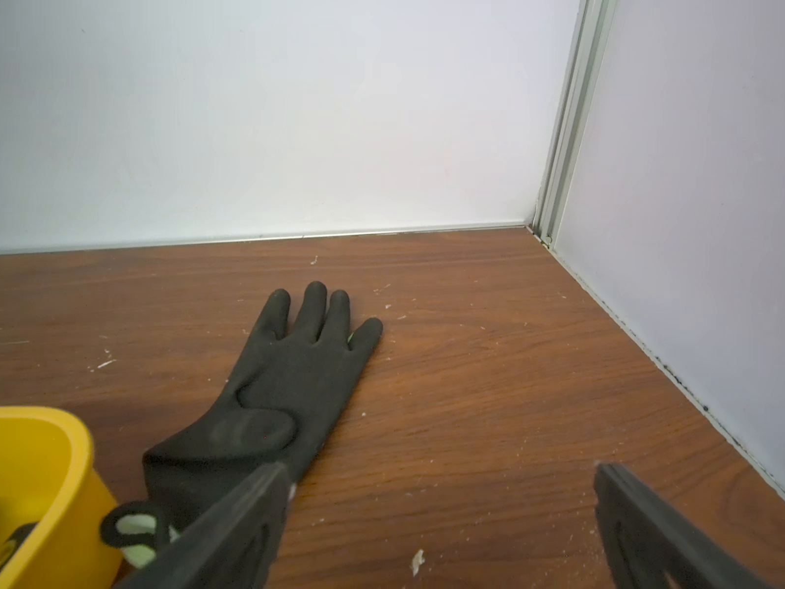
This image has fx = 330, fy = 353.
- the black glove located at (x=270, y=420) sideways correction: Left: 105 millimeters.
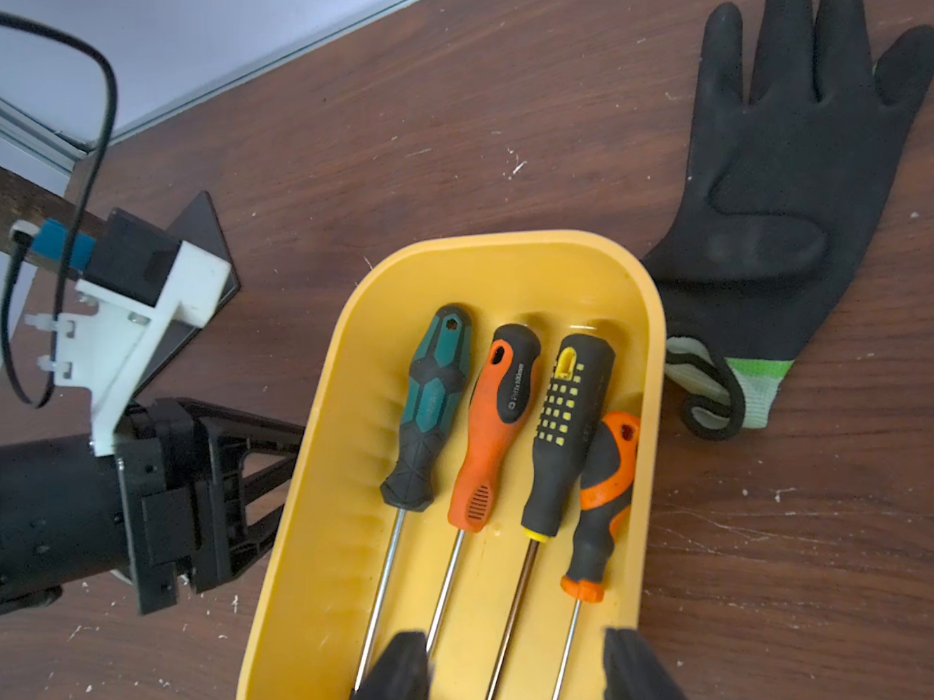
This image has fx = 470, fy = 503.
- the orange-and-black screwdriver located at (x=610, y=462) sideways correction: Right: 46 millimeters.
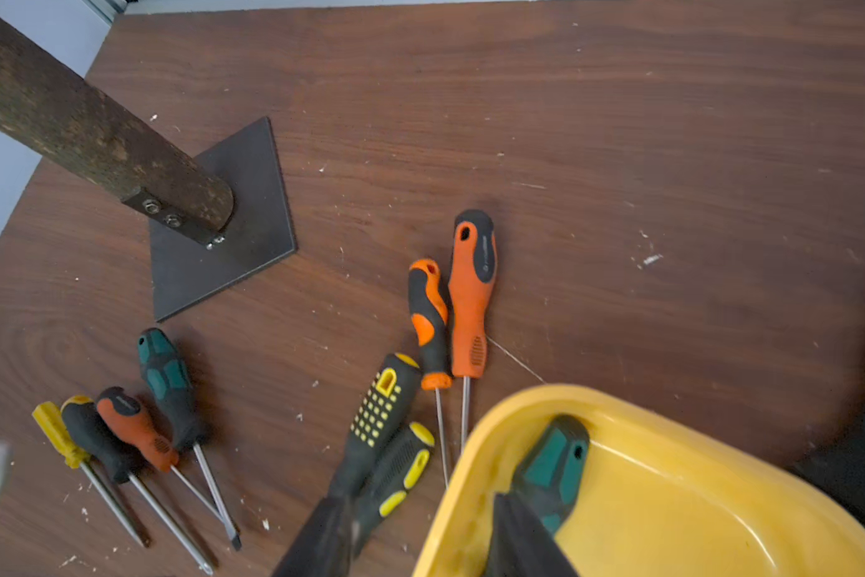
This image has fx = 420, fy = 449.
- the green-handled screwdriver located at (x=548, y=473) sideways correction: Right: 67 millimeters.
